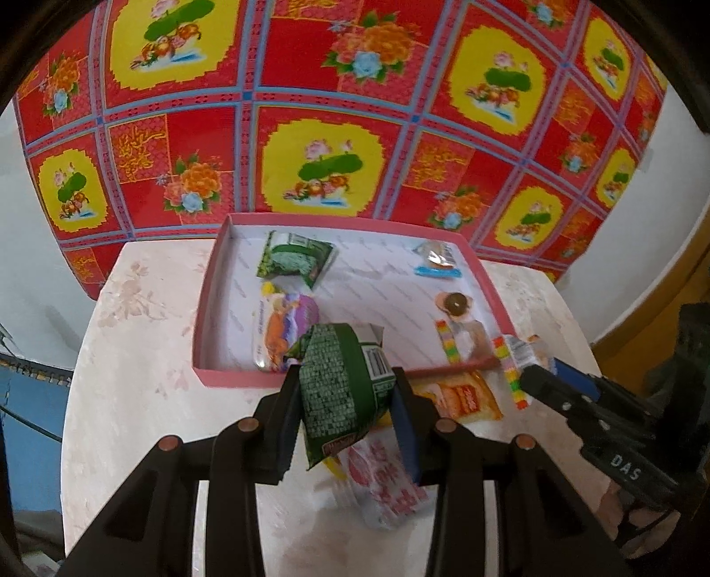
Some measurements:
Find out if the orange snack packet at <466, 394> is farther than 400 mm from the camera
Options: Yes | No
No
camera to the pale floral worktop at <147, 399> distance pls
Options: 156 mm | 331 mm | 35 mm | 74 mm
156 mm
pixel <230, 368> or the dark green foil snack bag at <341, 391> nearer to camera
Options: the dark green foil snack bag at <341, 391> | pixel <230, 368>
the dark green foil snack bag at <341, 391>
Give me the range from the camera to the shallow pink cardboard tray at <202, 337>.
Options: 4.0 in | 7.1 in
7.1 in
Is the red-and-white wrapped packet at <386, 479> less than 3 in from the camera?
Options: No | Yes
No
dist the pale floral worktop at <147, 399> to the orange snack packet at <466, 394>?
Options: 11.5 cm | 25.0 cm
25.0 cm
